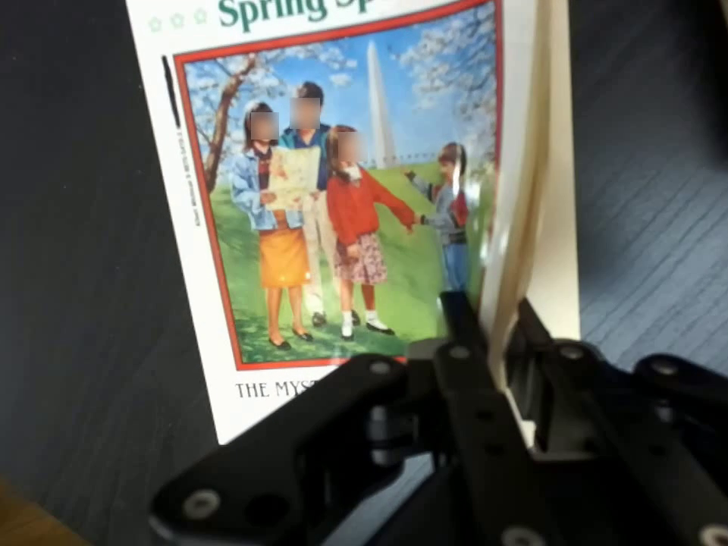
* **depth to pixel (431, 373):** 12.7 cm
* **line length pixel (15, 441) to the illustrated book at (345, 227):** 17.7 cm
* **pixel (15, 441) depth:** 24.4 cm
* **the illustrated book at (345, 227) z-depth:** 19.0 cm
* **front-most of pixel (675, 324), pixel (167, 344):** pixel (675, 324)
